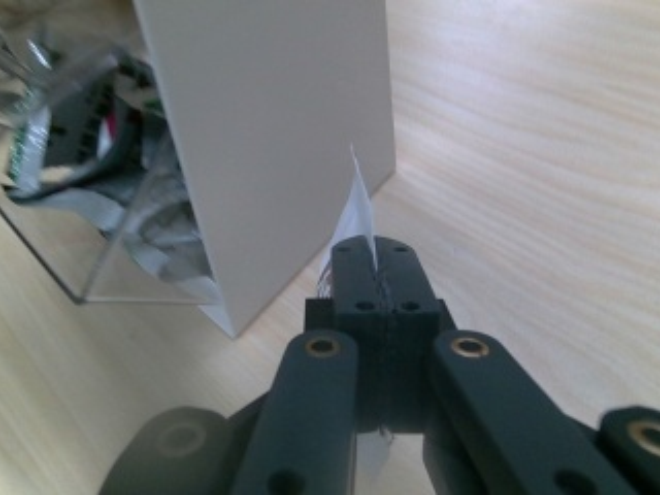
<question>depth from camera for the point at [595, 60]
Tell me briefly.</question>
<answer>The estimated depth of the point at [595, 60] from the camera is 26.9 centimetres.</answer>
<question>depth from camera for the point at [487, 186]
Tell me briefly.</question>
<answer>The estimated depth of the point at [487, 186] from the camera is 23.2 centimetres.</answer>
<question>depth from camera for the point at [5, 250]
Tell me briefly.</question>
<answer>The estimated depth of the point at [5, 250] from the camera is 27.0 centimetres.</answer>
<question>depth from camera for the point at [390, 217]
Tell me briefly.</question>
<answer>The estimated depth of the point at [390, 217] from the camera is 23.2 centimetres.</answer>
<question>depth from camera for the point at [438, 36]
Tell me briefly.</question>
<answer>The estimated depth of the point at [438, 36] from the camera is 30.8 centimetres.</answer>
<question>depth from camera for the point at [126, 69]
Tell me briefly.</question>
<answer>The estimated depth of the point at [126, 69] from the camera is 18.8 centimetres.</answer>
